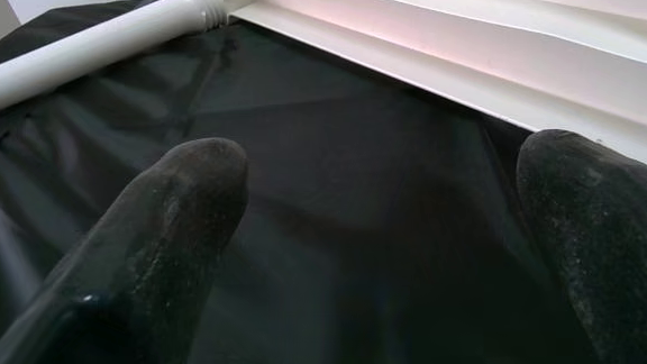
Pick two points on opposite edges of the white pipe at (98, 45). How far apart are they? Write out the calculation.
True span ≈ 3.4 cm
Opposite edges: (92, 27), (106, 64)
Span in the image = √((106 − 92)² + (64 − 27)²) = 40 px
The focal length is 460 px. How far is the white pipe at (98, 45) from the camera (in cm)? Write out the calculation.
Distance = focal length × true span ÷ span in the image = 460 × 3.4 ÷ 40 = 39.1 cm
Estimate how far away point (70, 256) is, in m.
0.061
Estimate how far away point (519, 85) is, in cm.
26.1
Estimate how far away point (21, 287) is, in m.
0.215
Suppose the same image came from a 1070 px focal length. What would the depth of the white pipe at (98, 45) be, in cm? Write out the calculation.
Distance = focal length × true span ÷ span in the image = 1070 × 3.4 ÷ 40 = 91.0 cm
